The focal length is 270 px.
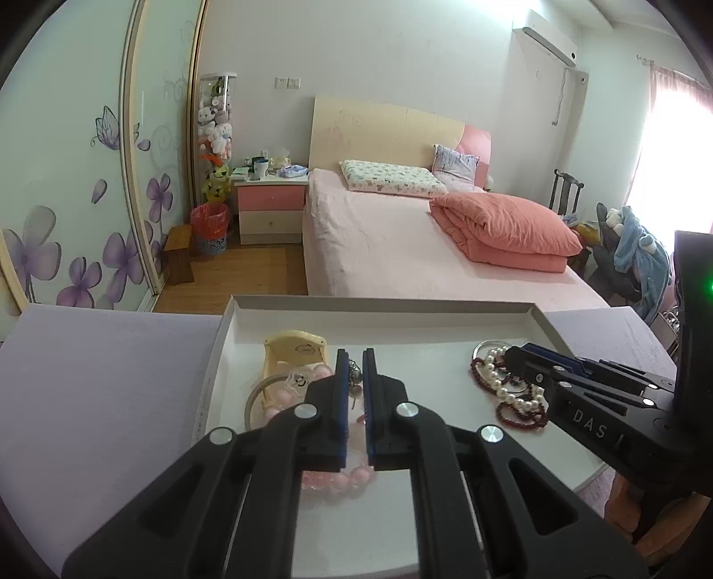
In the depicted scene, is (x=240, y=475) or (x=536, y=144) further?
(x=536, y=144)

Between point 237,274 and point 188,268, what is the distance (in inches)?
11.80

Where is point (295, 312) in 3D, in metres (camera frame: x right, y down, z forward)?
(-0.052, 0.020, 0.235)

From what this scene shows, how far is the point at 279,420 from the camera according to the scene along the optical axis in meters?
0.073

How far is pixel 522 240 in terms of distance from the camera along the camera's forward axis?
100.0 centimetres

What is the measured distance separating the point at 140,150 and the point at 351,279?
1208 mm

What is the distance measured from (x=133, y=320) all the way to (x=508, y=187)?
9.579ft

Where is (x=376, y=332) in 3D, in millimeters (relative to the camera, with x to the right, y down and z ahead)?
(19, 38, 249)

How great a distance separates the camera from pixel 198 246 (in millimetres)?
1530

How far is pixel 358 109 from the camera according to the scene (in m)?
1.617

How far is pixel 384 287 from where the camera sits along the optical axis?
0.857 metres

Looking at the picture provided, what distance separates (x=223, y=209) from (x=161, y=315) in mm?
1645

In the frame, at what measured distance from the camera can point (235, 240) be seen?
1.787 meters

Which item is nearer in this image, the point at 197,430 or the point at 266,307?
the point at 197,430

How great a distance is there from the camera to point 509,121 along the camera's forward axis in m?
1.859

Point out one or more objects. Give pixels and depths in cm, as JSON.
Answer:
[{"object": "pink beads", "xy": [338, 479], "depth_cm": 13.3}]

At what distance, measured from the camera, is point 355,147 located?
177.3 centimetres

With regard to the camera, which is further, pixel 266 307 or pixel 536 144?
pixel 536 144
